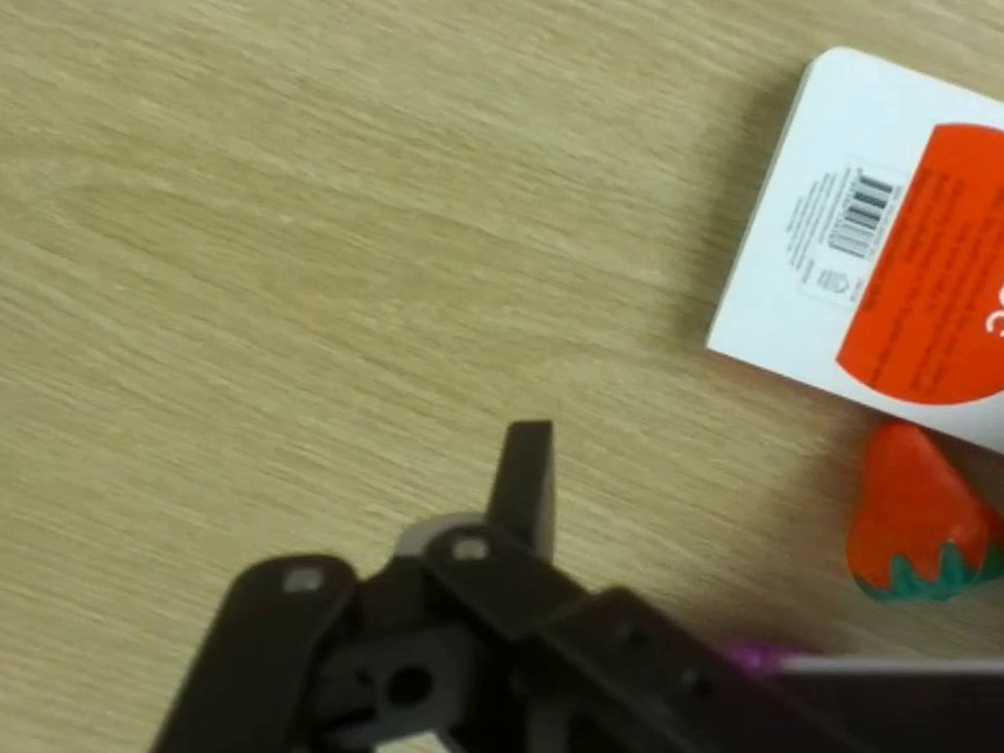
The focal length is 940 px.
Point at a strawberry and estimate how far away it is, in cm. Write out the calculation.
Position in the image: (922, 508)
Endpoints: (920, 598), (944, 455)
Apparent span = sqrt((944 - 920)^2 + (598 - 455)^2) = 145 px
Physical span ≈ 4.0 cm
Depth = focal length * physical span / apparent span = 940 * 4.0 / 145 = 25.9 cm
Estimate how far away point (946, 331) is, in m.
0.26
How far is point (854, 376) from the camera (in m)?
0.27
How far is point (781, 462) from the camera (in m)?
0.29
